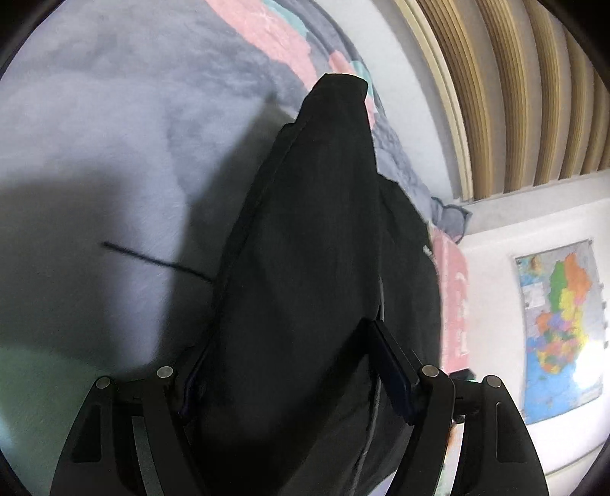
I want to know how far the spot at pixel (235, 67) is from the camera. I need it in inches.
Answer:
5.3 in
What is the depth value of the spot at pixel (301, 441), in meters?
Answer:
0.076 m
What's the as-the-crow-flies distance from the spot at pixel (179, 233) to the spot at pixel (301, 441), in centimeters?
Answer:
10.3 cm
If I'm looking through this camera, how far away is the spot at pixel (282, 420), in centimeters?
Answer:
7.8 cm
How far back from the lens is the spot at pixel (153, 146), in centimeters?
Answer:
8.4 cm
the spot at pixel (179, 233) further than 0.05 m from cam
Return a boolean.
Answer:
true
